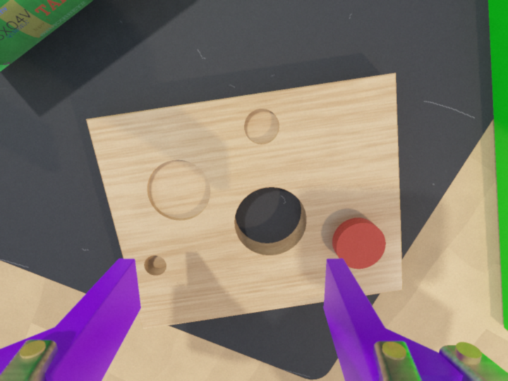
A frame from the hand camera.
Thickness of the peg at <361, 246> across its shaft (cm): 2.3
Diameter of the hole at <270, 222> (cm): 3.5
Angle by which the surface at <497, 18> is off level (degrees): 90
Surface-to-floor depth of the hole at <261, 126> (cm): 0.4
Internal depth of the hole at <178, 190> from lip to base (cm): 0.3
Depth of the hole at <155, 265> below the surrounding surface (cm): 0.8
